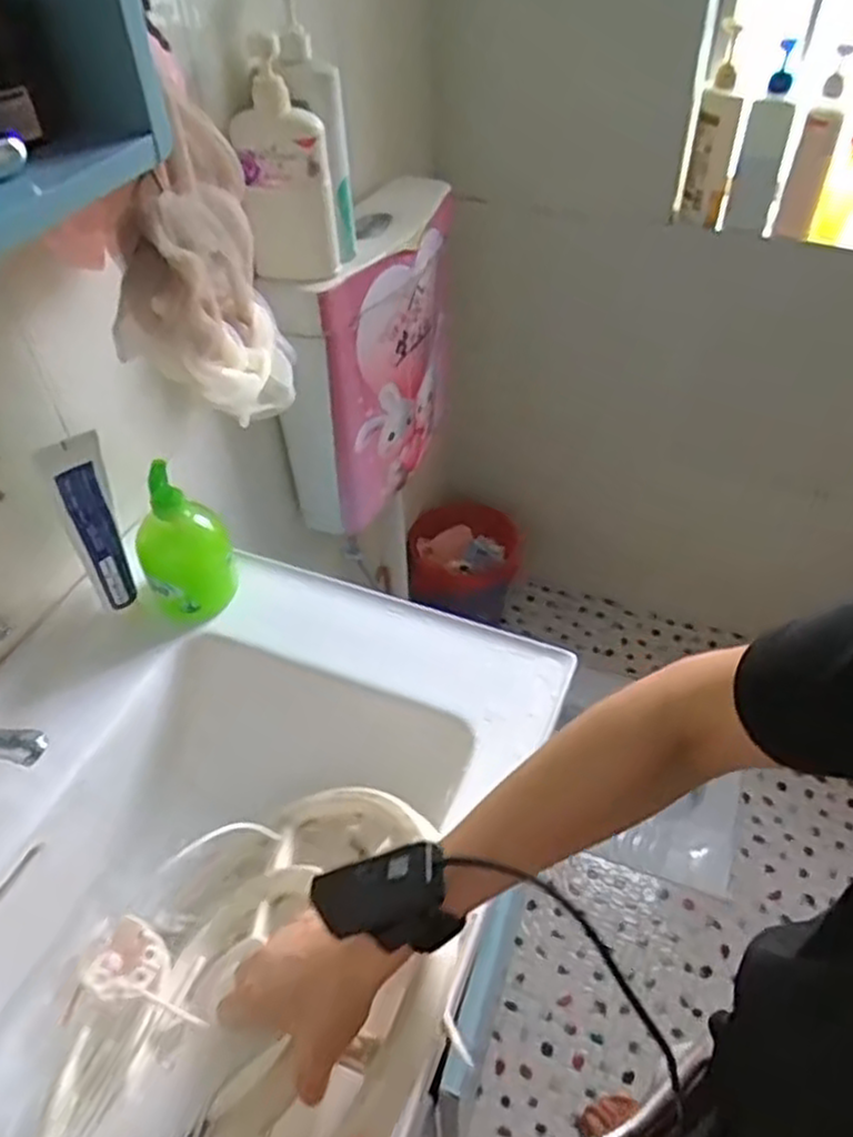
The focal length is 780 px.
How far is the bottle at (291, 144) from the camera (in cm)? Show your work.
Endpoints: (256, 34), (307, 283)
Real span ≈ 27.0 cm
Span in pixels = √((307 − 256)² + (283 − 34)²) = 254 px
Depth = focal length × real span ÷ span in pixels = 780 × 27.0 ÷ 254 = 82.9 cm
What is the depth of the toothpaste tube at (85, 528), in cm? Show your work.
Endpoints: (63, 440), (120, 610)
Real span ≈ 15.6 cm
Span in pixels = √((120 − 63)² + (610 − 440)²) = 179 px
Depth = focal length × real span ÷ span in pixels = 780 × 15.6 ÷ 179 = 68.0 cm
